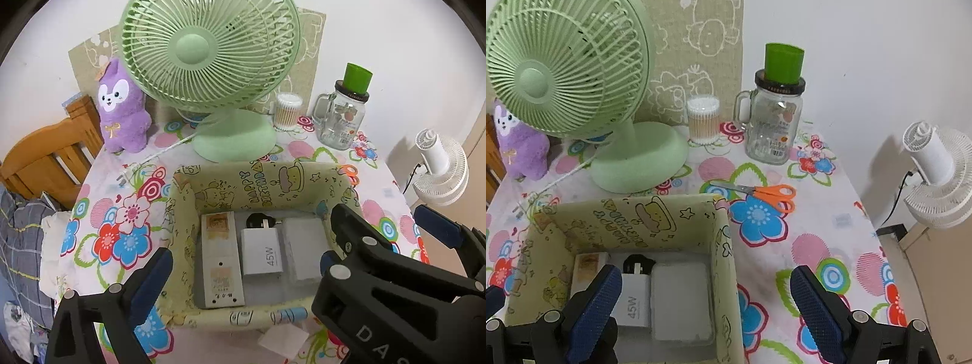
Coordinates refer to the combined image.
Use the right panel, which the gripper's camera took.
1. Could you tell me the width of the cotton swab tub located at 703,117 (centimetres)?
Approx. 5.3cm.
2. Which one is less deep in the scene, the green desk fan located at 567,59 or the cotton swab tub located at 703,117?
The green desk fan.
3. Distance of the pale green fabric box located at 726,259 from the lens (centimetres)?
Approx. 16.8cm.
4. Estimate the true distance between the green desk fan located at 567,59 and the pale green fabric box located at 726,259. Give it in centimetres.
Approx. 20.9cm.
